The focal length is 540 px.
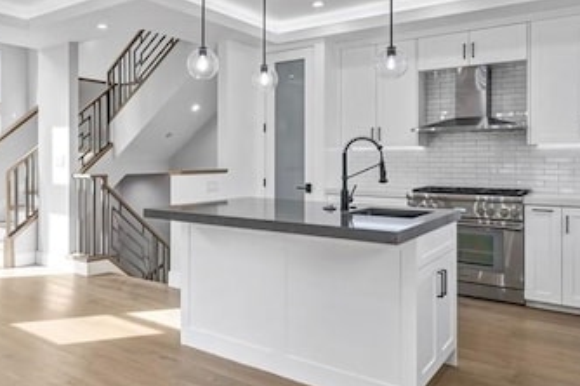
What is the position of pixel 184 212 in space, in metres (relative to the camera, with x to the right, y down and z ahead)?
(-0.64, 0.12, 3.22)

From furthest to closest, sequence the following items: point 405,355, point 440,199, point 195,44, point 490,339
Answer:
point 195,44 > point 440,199 > point 490,339 > point 405,355

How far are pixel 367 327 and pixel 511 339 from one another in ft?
5.70

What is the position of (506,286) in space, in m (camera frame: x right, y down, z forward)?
(1.83, 0.78, 5.20)

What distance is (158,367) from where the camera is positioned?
3279mm

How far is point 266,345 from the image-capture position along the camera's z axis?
10.8 ft

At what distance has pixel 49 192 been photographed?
19.9 ft

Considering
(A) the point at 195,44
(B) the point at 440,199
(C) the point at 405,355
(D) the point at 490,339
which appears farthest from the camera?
(A) the point at 195,44

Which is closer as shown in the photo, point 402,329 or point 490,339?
point 402,329

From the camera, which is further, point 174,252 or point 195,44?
point 195,44

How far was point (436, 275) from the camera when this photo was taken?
3264mm

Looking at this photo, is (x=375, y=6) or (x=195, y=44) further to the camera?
(x=195, y=44)

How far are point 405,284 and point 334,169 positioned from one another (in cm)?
360

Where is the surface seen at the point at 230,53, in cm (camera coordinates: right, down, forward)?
(-67, -155, 585)

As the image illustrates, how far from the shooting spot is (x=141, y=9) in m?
4.54

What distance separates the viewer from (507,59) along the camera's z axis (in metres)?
5.35

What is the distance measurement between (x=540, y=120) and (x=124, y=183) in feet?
19.3

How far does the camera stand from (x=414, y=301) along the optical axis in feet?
9.28

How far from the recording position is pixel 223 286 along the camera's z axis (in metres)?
3.47

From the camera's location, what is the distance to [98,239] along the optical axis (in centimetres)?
634

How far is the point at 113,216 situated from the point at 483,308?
177 inches

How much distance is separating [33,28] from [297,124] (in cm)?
305

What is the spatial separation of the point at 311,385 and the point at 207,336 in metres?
0.78
